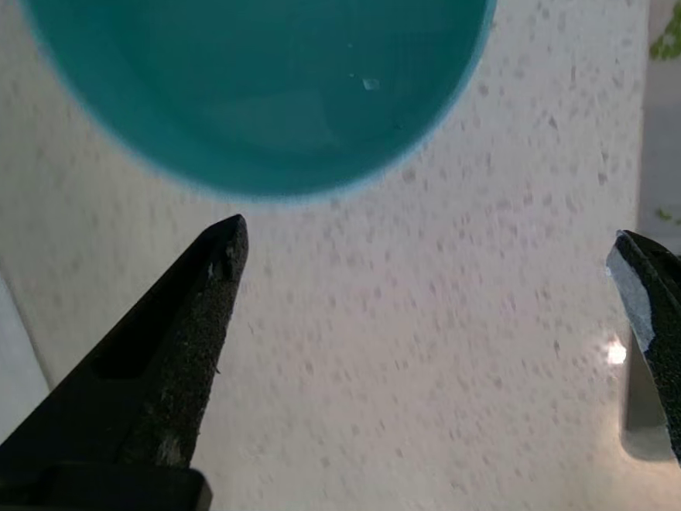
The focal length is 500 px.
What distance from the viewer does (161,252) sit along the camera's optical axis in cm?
19.6

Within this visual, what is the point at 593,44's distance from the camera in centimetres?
15.6

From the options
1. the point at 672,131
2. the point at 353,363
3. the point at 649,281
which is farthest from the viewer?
the point at 672,131

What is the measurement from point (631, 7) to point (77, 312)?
228mm

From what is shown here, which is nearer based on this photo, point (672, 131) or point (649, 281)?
point (649, 281)

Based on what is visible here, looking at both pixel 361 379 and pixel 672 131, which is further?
pixel 672 131

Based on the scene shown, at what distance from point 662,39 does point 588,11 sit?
24.5 cm

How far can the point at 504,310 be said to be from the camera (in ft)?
0.616

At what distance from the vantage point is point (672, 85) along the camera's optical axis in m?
0.341

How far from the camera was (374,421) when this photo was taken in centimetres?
21.0

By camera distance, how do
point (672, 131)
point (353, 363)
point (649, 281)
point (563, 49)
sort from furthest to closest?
point (672, 131) > point (353, 363) > point (563, 49) > point (649, 281)

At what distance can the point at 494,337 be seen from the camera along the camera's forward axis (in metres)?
0.192

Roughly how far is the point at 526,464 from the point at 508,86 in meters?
0.159

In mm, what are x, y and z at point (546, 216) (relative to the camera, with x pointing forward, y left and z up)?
(174, -75, 14)

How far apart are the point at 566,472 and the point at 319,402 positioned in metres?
0.114

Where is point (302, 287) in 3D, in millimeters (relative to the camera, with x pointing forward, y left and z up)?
(194, 14, -13)

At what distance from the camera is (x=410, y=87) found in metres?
0.167

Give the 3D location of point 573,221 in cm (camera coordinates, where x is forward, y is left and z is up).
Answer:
(17.4, -8.5, 1.2)

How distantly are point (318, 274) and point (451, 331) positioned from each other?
0.057 m

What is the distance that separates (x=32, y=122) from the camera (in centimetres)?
18.6

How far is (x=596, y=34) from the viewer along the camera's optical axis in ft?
0.507

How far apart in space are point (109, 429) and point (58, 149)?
0.495 ft

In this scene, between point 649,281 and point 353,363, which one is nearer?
point 649,281
